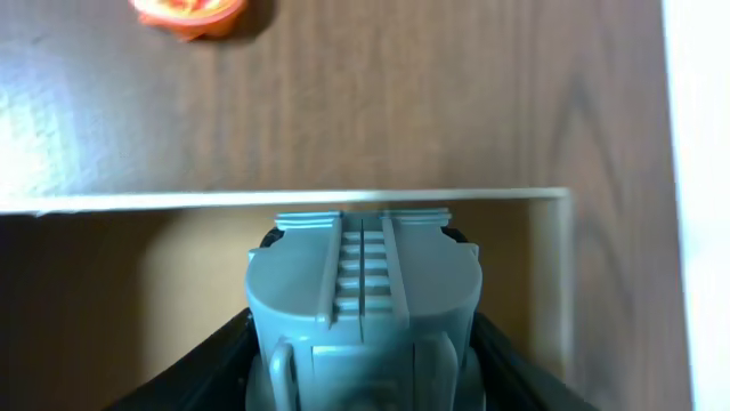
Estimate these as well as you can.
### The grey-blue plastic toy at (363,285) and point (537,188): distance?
203 mm

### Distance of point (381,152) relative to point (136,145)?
115 mm

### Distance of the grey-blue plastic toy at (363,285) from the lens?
74 mm

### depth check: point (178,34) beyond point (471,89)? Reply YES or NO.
NO

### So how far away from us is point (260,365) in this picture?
85 mm

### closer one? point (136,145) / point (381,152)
point (136,145)

